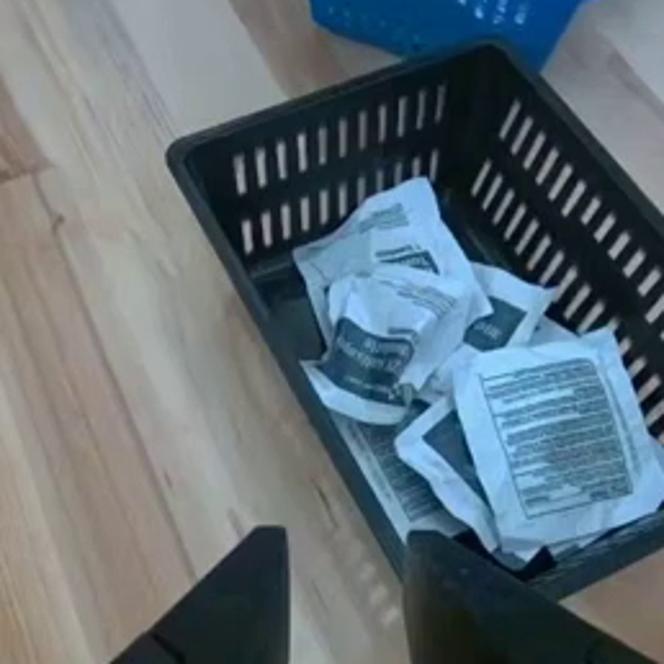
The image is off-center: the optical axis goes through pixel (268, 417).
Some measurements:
Q: Identify the white packet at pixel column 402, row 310 and give its position relative to the camera as x, y, z in inches, using the axes x right, y down, z forward.
A: (1.6, -1.3, 9.7)
